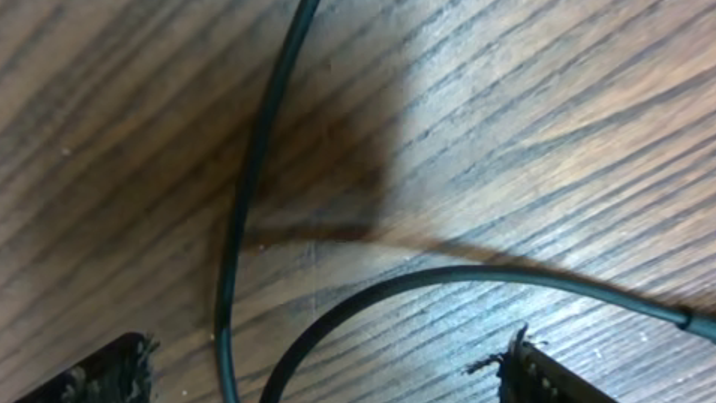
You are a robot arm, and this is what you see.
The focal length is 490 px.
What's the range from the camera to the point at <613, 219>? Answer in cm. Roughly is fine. Approx. 13 cm.
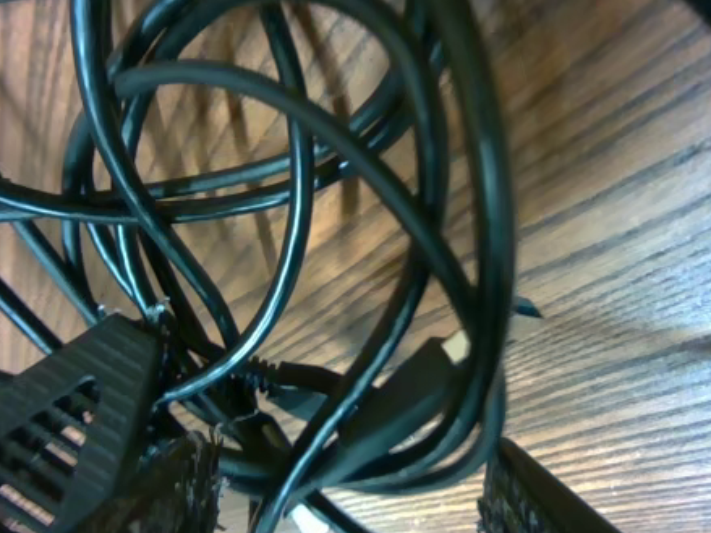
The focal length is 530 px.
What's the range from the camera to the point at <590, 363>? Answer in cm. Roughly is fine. Approx. 12 cm.
